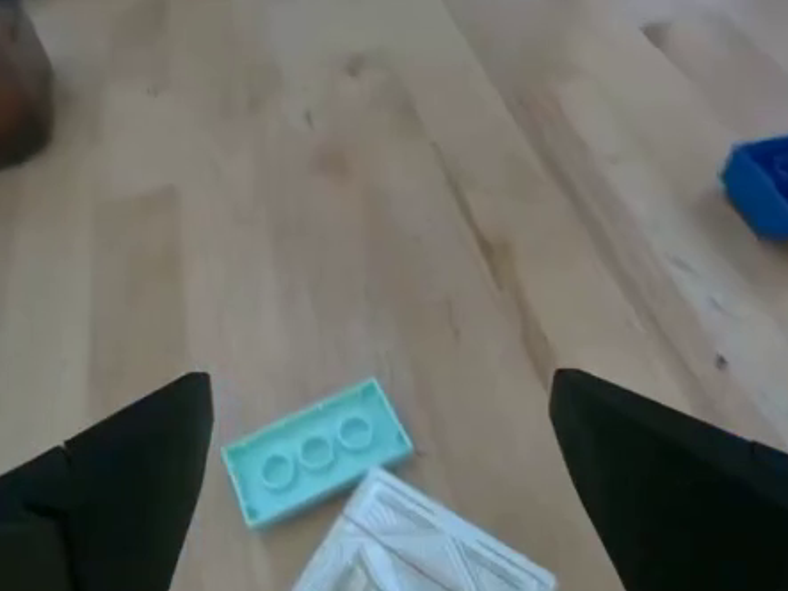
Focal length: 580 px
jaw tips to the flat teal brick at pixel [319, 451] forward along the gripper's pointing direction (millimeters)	79
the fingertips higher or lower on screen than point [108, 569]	higher
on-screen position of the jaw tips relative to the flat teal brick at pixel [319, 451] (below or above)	above
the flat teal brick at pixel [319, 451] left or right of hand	left
